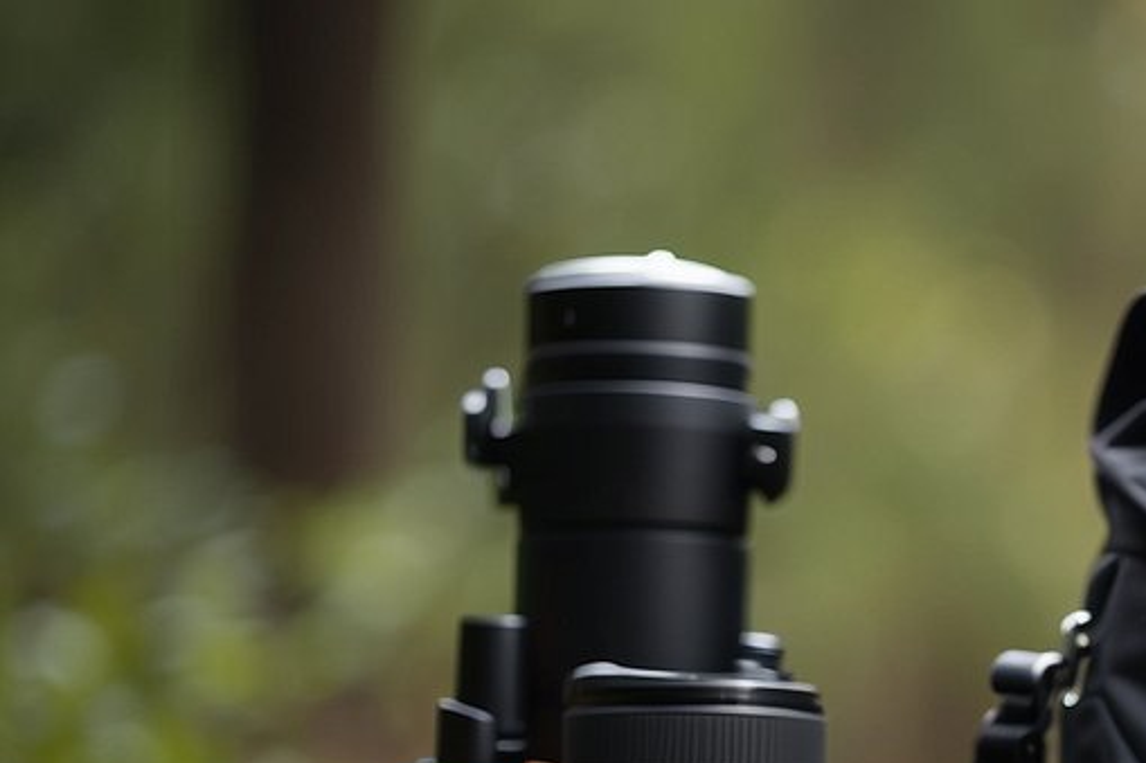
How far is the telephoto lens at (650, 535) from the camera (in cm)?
191.3
